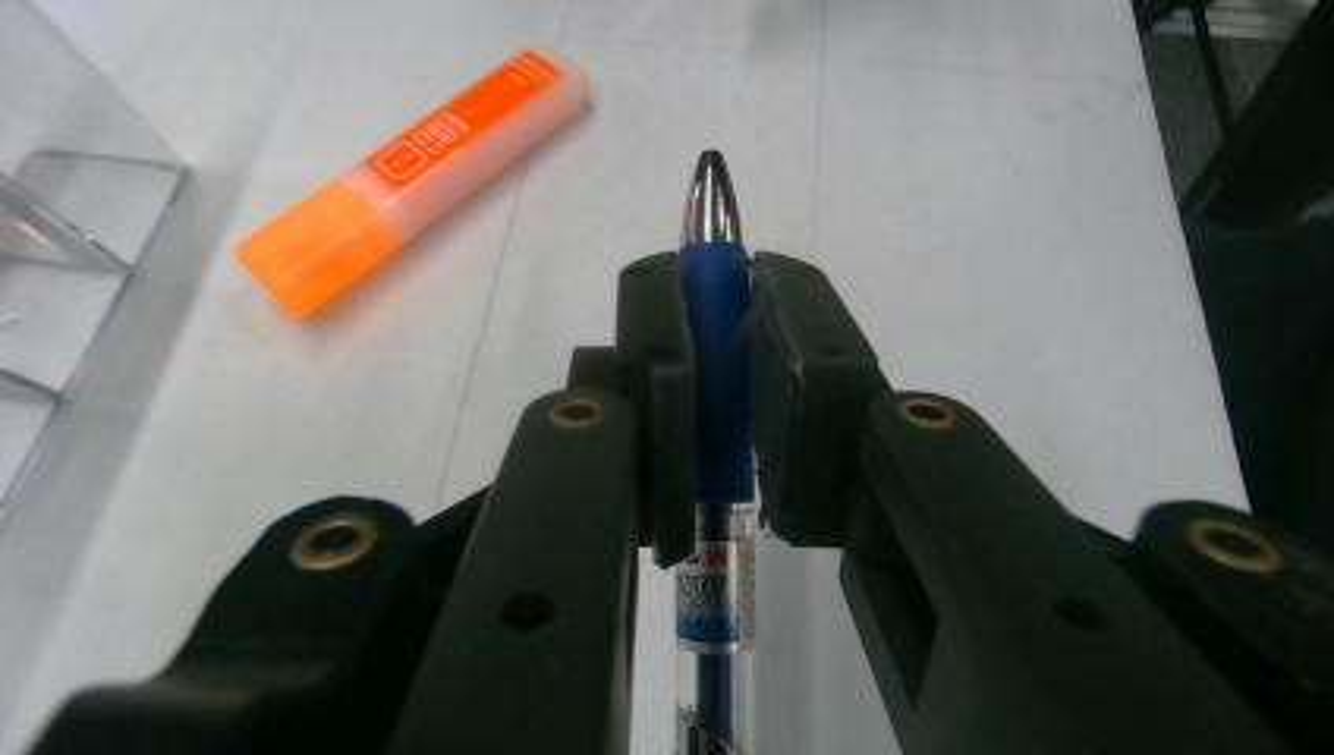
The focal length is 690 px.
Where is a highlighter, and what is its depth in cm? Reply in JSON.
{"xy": [325, 243], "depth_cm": 18.5}
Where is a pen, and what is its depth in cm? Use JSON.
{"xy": [715, 574], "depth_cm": 9.7}
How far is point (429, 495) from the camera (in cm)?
17.4
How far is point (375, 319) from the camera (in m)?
0.196
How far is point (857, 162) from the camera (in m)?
0.215
